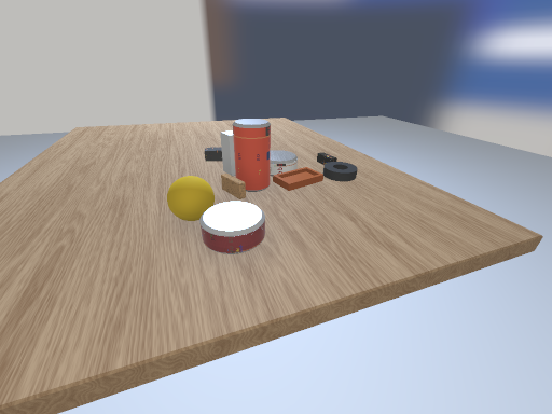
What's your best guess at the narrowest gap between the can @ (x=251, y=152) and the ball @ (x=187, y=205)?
8.2cm

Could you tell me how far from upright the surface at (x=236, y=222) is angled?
90°

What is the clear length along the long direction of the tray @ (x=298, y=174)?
7.7cm

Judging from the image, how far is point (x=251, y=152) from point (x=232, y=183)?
6.5cm

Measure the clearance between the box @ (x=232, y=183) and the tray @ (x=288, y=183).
8.2cm

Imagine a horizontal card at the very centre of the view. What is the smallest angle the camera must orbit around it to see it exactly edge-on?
29°

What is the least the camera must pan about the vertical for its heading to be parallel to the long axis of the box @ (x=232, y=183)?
43°

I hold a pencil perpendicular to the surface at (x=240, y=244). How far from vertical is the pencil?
90°

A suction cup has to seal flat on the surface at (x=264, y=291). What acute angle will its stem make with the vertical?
0°

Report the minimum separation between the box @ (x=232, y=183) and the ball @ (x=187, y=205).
5.5cm

